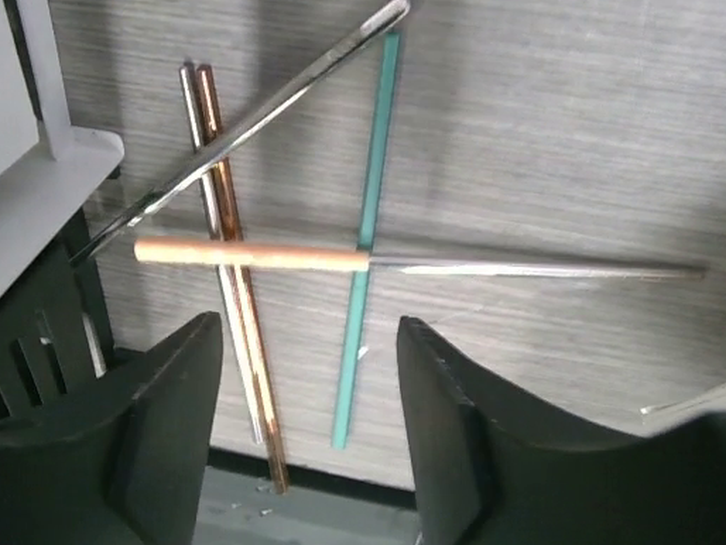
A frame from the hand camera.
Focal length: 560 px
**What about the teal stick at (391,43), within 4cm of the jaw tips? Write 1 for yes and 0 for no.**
0

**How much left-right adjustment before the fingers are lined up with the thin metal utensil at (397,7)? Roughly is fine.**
Right by 1in.

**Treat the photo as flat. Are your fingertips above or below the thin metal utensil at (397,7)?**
Below.

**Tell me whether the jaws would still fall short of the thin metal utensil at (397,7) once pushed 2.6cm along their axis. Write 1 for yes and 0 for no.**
1

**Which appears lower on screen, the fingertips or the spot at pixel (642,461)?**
The spot at pixel (642,461).

